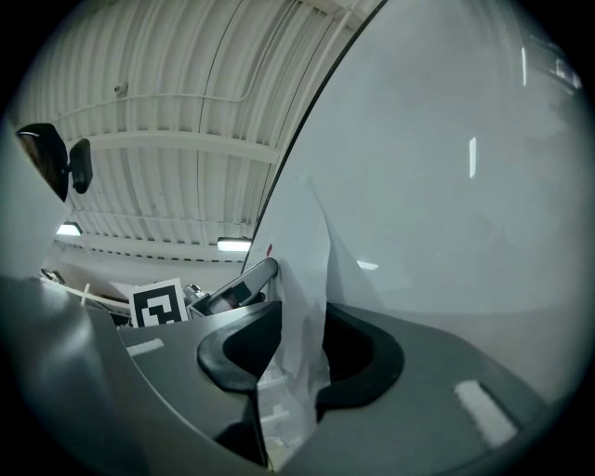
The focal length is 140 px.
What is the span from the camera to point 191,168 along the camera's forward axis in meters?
1.144

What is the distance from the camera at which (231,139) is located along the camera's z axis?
102.7 centimetres

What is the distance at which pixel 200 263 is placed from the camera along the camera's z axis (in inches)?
88.04

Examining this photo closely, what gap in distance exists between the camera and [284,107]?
0.972 meters

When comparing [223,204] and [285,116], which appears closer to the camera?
[285,116]

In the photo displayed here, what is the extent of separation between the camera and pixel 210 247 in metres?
2.045

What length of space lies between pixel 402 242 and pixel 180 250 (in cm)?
269.6

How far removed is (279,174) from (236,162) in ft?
4.296

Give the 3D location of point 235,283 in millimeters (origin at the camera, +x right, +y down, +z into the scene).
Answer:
(-67, 53, 141)

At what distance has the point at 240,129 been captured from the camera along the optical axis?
1025mm

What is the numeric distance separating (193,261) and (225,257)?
614 mm

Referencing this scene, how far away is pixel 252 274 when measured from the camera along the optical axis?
155 millimetres

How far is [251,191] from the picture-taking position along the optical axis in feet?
5.028

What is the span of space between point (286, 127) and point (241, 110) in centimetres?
43.5

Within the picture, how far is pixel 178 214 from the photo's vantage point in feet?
4.750

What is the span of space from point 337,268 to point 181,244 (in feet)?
8.195

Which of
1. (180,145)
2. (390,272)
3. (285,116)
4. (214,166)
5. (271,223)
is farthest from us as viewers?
(214,166)

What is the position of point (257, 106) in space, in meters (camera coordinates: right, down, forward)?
(-0.330, -1.087, 0.914)

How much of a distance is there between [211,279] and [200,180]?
5.861 ft

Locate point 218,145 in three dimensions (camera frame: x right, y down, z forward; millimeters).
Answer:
(-636, -720, 927)

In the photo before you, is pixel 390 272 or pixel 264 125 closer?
pixel 390 272

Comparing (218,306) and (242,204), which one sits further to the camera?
(242,204)

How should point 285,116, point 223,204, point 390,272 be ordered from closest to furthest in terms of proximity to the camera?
point 390,272 → point 285,116 → point 223,204
